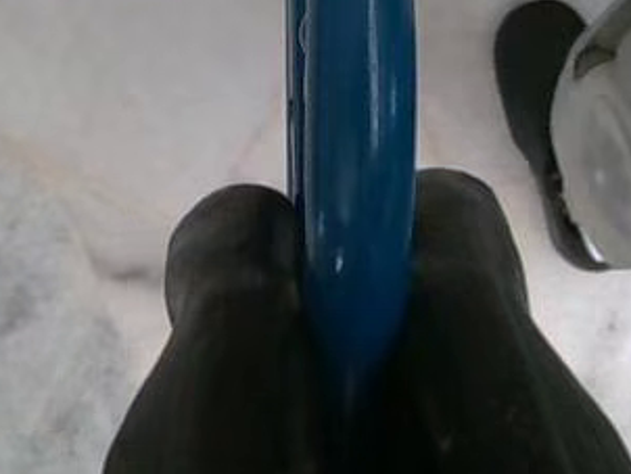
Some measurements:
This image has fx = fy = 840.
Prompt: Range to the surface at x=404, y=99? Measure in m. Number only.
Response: 0.065

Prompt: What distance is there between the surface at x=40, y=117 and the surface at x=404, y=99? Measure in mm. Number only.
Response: 629

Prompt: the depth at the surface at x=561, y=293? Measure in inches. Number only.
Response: 25.2

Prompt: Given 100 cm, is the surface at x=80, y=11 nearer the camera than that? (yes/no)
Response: Yes.

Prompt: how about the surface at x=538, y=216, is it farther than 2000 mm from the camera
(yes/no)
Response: No.

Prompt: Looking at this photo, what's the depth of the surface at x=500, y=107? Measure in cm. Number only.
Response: 60.7

